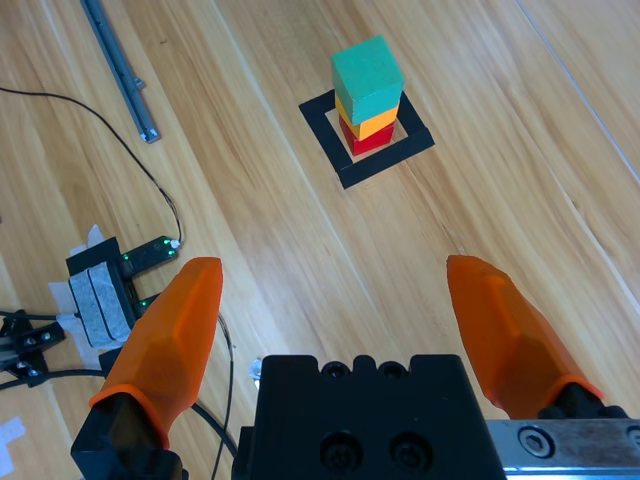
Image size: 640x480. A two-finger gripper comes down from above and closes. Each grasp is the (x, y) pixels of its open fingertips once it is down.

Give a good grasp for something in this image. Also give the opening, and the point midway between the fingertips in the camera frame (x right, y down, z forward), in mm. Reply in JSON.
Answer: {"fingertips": [[316, 114], [413, 66]], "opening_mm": 87, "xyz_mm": [36, -127, 313]}

